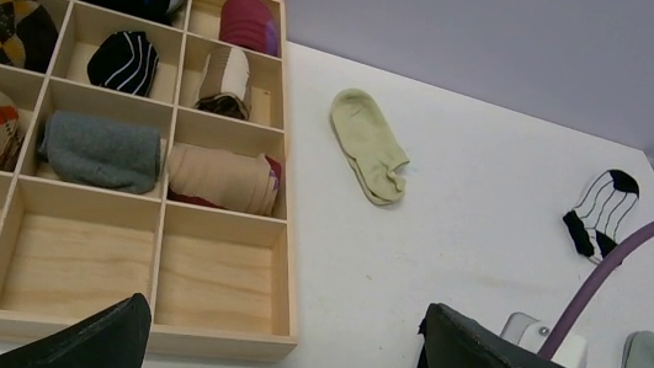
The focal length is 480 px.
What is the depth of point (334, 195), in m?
0.54
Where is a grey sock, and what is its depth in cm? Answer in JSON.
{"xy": [97, 152], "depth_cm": 41.1}
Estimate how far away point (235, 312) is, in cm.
42.3
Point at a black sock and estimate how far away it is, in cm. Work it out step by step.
Position in the image: (593, 223)
Endpoints: (583, 195), (618, 226)
Span in pixels = √((618 - 583)² + (226 - 195)²) = 47 px
Actual span ≈ 6.8 cm
Depth = focal length × actual span / span in pixels = 480 × 6.8 / 47 = 69.4 cm
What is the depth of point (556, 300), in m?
0.58
